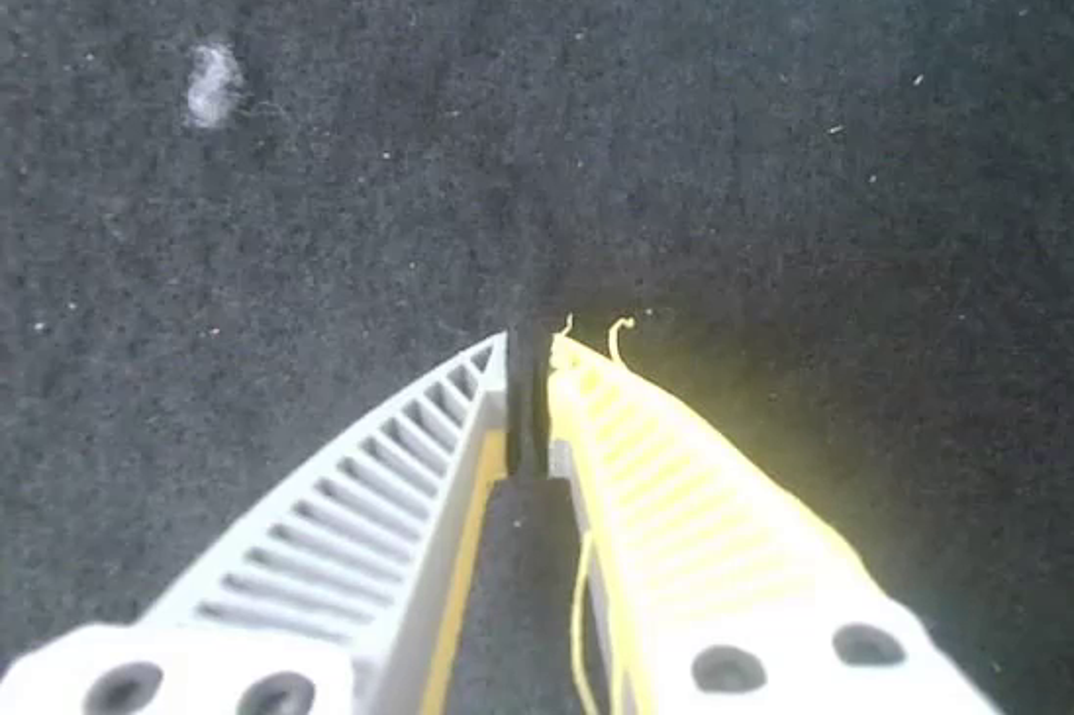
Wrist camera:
max dimension of the small white fleck seen at (x=212, y=81)	1.5cm
depth reading for the small white fleck seen at (x=212, y=81)	15.2cm
